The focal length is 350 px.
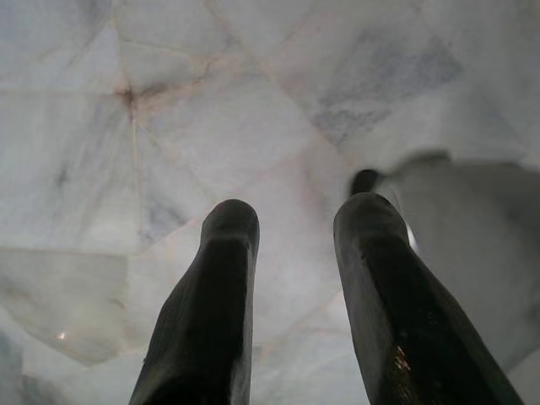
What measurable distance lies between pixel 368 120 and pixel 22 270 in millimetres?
704

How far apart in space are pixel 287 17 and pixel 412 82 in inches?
9.12

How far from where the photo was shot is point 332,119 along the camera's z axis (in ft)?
1.888

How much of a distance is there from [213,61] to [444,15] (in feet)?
1.248

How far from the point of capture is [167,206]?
0.614 m

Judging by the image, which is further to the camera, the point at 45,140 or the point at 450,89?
the point at 45,140

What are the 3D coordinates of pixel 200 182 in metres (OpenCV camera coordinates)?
(-0.128, -0.034, 0.605)

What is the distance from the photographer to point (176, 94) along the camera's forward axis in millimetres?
587

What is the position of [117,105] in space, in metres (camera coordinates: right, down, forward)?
(-0.273, -0.170, 0.597)

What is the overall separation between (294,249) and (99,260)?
0.369 meters

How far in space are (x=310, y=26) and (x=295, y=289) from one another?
45.4cm

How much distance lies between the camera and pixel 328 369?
641mm

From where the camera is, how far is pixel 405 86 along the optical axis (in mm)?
558

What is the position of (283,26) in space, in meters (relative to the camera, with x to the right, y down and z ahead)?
(0.018, -0.290, 0.561)

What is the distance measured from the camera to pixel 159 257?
62.8 cm

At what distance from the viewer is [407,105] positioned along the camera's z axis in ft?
1.842

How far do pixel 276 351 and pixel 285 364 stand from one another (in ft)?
0.108

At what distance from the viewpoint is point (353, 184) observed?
1.923 feet

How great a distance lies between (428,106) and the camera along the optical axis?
55.9 cm

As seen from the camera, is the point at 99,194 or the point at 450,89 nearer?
the point at 450,89

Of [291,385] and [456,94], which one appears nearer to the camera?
[456,94]
